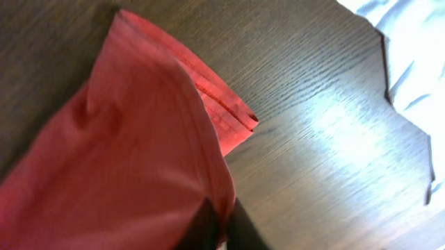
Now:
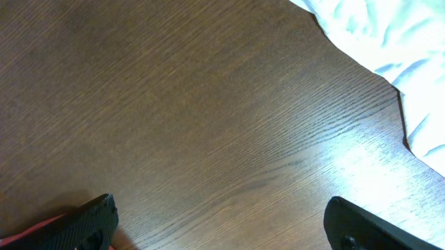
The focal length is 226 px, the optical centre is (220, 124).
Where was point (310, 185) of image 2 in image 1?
[286, 154]
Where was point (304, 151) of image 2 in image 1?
[277, 117]
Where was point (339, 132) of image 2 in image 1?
[316, 91]
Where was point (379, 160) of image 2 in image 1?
[359, 119]
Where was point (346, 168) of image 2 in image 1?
[324, 131]
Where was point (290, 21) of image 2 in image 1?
out of view
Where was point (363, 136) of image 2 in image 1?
[343, 93]
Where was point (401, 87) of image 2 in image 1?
[386, 30]
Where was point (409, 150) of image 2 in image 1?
[390, 104]
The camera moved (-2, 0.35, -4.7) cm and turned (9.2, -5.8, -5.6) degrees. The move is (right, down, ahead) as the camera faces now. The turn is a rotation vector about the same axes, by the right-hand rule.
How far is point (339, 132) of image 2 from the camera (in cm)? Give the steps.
In image 1: (316, 91)
Lens distortion: small
Corrected for the turn = (316, 91) rotated by (-9.2, 5.8, 5.6) degrees = (345, 138)
Disparity in x = 345 − 339 = 6 px, too small to triangulate
Depth ≈ 25.9 cm
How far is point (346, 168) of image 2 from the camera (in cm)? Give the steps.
In image 1: (324, 131)
Lens distortion: small
Corrected for the turn = (324, 131) rotated by (-9.2, 5.8, 5.6) degrees = (353, 181)
Disparity in y = 181 − 168 = 13 px
Pixels from centre = 181 − 124 = 57 px
Depth = (focal length × move down − pixels from centre × move ahead) ÷ disparity = (226 × 0.35 − 57 × (-4.7)) ÷ 13 = (79.1 − (-267.9)) ÷ 13 = 347 ÷ 13 = 26.7 cm
